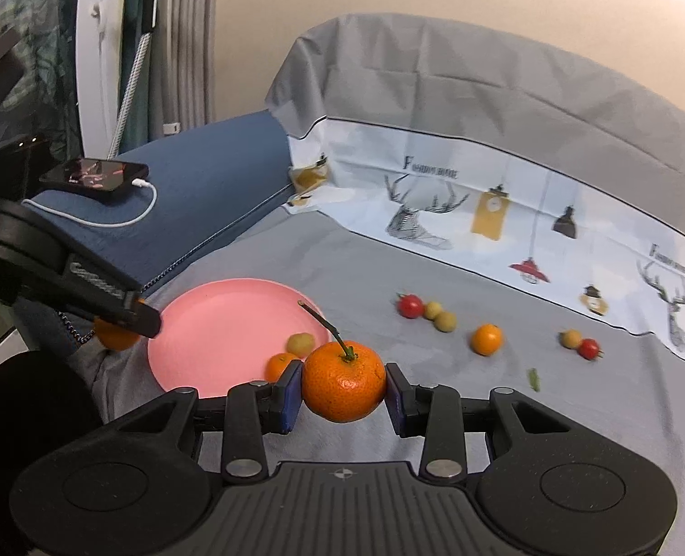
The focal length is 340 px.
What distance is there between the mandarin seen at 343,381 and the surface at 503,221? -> 613 mm
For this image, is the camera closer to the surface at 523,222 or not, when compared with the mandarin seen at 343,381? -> nope
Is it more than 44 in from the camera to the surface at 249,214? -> nope
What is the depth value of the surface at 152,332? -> 187 mm
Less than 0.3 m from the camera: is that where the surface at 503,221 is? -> nope
